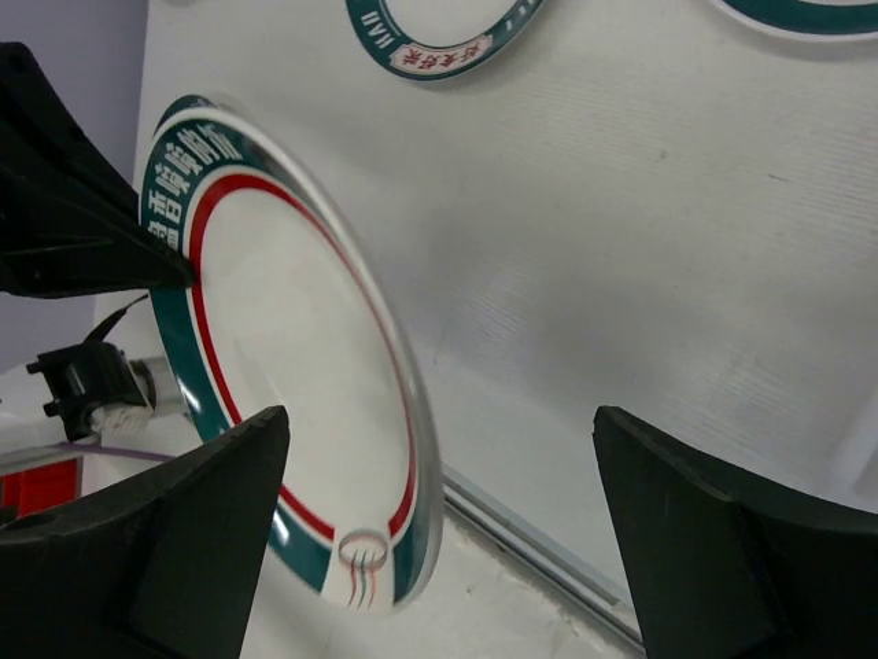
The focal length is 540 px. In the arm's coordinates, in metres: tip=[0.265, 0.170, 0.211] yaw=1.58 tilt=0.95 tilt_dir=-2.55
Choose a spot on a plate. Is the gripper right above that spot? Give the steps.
Plate: at (284, 323)
Where the gripper would land: (665, 341)
Error right in the picture ≈ -0.092 m
Error up in the picture ≈ 0.021 m
Picture right, in the arm's axes = (cos(yaw), sin(yaw)) = (cos(1.58), sin(1.58)) = (-0.009, 1.000)
Picture up, in the arm's axes = (-sin(yaw), cos(yaw)) = (-1.000, -0.009)
Move = error right × picture right + error up × picture up = -0.092 × (-0.009, 1.000) + 0.021 × (-1.000, -0.009) = (-0.020, -0.092) m
Goal = tip + move = (0.265, 0.170) + (-0.020, -0.092) = (0.245, 0.078) m
Distance to move = √((-0.020)² + (-0.092)²) = 0.094 m
Lined up (within 0.02 m)? 0.094 ≥ 0.02, so no
